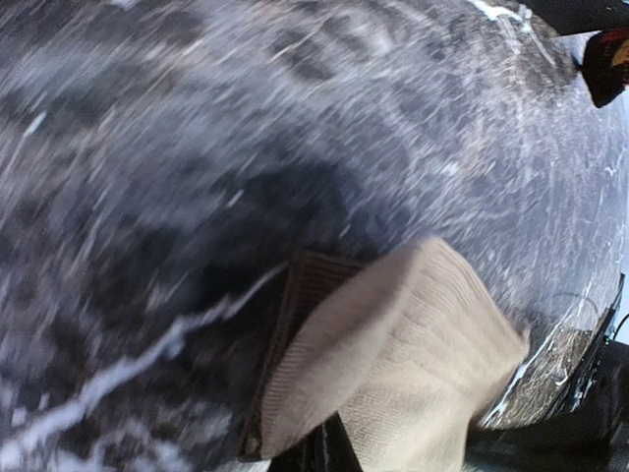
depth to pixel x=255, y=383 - 8.8 cm.
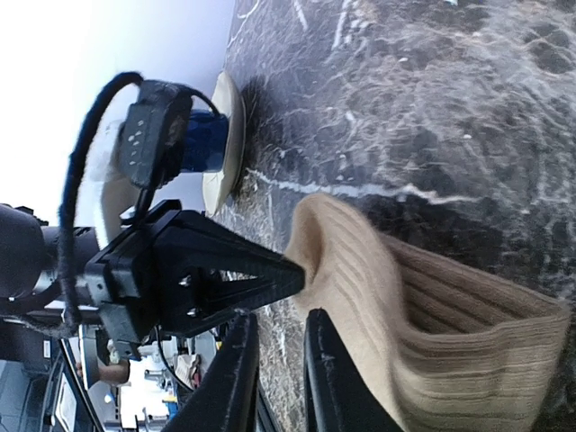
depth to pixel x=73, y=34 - 43.8 cm.
